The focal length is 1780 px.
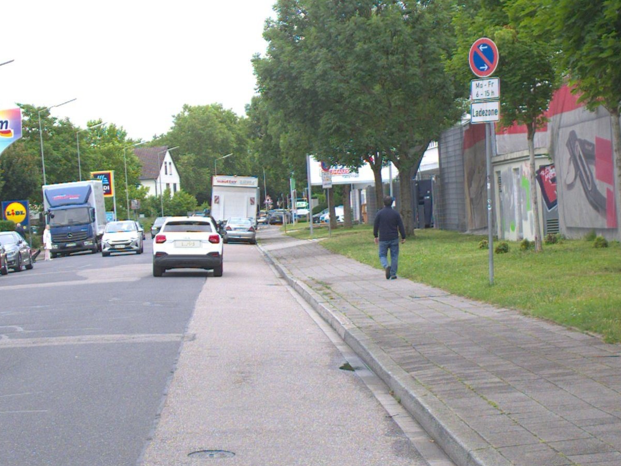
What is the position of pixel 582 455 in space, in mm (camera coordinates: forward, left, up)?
(9905, -1503, -1220)

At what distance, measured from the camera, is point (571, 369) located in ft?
48.5

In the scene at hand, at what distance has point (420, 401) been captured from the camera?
13801mm

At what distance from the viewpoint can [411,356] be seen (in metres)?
17.2

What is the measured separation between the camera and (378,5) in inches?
2297

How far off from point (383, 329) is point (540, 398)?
321 inches

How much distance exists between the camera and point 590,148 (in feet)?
147

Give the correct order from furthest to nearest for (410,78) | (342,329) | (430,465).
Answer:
(410,78) > (342,329) > (430,465)

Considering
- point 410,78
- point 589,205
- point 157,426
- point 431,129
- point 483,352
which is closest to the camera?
point 157,426

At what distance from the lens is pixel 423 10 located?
58.0 meters

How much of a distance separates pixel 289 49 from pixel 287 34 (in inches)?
37.8

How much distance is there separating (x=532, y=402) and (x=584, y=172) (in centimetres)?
3381

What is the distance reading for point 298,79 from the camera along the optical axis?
195 ft

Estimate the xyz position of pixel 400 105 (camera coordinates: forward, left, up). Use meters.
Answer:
(57.83, -2.92, 4.09)

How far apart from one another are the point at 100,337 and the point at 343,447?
10937 mm

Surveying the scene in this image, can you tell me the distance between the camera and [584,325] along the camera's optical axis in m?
18.9

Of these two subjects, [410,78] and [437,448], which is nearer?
[437,448]

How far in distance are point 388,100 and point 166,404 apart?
144ft

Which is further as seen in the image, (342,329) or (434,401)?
(342,329)

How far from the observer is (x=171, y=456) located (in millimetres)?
11205

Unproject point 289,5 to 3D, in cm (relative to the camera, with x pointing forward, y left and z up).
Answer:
(6159, 72, 781)

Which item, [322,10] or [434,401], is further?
[322,10]

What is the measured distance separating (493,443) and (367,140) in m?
47.9
